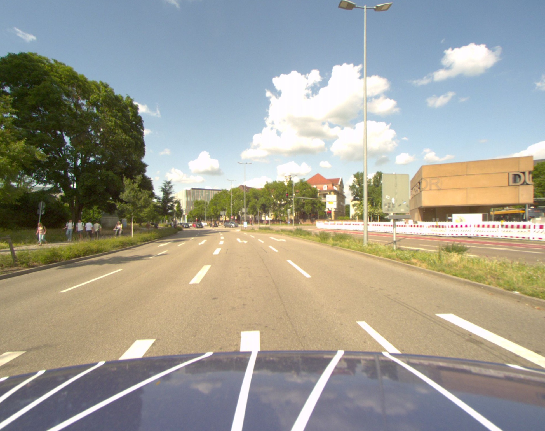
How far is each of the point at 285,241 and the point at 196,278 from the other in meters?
12.0

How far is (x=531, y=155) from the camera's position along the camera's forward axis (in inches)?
1068

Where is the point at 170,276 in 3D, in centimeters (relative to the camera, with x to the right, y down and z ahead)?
(-332, 195, 787)

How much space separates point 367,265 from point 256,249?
719 centimetres

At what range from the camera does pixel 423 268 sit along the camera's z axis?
7.74m

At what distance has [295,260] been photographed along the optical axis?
10393 millimetres

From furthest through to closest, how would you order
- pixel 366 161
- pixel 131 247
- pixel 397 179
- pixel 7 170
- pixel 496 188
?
pixel 496 188 → pixel 131 247 → pixel 366 161 → pixel 397 179 → pixel 7 170

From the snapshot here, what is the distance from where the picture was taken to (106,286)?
6.68 metres

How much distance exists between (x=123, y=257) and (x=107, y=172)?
16.2 meters

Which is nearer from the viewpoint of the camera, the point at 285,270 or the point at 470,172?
the point at 285,270

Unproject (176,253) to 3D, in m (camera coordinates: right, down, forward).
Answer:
(-5.46, 2.16, 13.89)

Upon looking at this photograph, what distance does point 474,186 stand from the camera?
1132 inches

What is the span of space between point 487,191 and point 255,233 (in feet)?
83.1

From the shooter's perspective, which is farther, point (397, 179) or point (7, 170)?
point (397, 179)

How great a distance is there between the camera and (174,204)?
31.4 meters

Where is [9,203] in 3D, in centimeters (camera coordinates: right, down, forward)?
(-892, -40, 796)

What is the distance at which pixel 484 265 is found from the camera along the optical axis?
740 centimetres

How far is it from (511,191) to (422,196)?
759cm

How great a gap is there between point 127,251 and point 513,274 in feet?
57.0

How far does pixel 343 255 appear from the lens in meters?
11.3

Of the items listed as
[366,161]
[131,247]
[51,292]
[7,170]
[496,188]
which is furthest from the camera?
[496,188]

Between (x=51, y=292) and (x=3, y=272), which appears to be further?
(x=3, y=272)

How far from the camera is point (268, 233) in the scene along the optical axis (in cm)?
2959
